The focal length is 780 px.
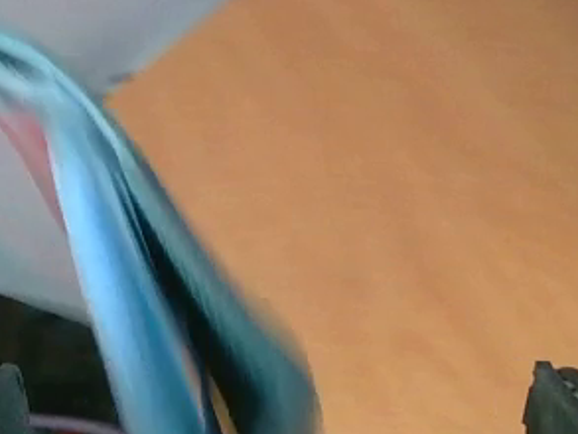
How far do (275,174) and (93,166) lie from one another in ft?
1.485

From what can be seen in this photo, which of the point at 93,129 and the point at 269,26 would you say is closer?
the point at 93,129

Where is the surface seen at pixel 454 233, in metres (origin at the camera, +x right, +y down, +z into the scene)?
(0.100, 0.009, 0.478)

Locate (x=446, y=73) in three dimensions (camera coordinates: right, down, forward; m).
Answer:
(0.108, -0.098, 0.526)

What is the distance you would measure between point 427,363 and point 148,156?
297mm

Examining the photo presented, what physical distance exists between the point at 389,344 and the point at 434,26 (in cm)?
22.7

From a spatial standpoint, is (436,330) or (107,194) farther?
(436,330)

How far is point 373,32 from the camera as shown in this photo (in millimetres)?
572

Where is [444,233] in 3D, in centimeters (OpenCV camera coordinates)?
(9.5, 0.9, 48.1)

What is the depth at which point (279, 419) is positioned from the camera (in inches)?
4.84

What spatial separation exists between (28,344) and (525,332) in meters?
0.311

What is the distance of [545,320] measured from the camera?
0.432m

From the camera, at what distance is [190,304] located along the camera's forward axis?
0.119m

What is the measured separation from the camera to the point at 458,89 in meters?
0.516

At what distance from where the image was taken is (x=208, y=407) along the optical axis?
121mm

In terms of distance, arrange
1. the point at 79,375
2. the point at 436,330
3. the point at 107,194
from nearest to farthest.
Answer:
1. the point at 107,194
2. the point at 436,330
3. the point at 79,375

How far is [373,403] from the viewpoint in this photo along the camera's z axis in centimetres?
46.2

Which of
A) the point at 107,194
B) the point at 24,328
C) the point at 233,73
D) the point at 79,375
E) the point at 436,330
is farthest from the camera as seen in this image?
the point at 233,73

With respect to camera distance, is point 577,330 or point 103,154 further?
point 577,330

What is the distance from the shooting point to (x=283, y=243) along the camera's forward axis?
537mm

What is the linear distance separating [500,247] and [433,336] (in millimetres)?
65

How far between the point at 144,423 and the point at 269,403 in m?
0.019

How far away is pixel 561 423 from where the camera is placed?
0.087 metres
